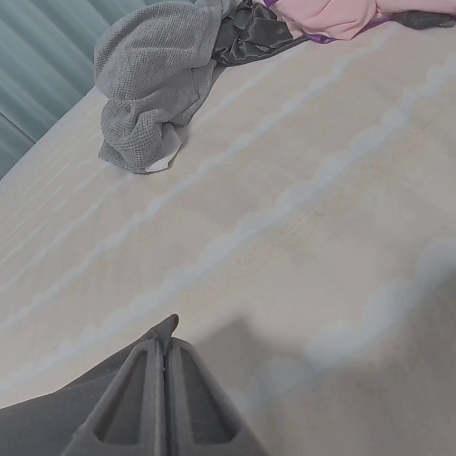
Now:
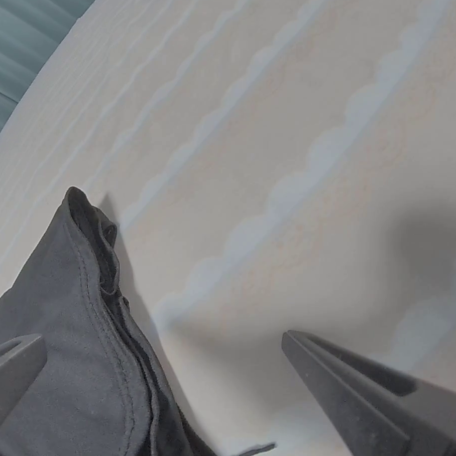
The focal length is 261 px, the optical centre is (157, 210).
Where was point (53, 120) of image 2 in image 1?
[5, 251]
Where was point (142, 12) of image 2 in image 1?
[91, 177]
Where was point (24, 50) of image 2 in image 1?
[49, 92]
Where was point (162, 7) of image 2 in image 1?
[95, 201]
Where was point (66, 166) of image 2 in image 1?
out of view
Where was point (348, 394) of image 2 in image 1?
on the gripper
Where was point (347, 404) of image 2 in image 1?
on the gripper
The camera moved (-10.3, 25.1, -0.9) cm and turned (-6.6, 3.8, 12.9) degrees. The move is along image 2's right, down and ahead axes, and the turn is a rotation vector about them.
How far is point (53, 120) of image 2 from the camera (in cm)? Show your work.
In image 1: (5, 251)
Lens distortion: too large to triangulate
Estimated depth ≈ 43.5 cm
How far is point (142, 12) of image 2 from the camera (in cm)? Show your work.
In image 1: (91, 177)
Lens distortion: too large to triangulate
Estimated depth ≈ 35.2 cm
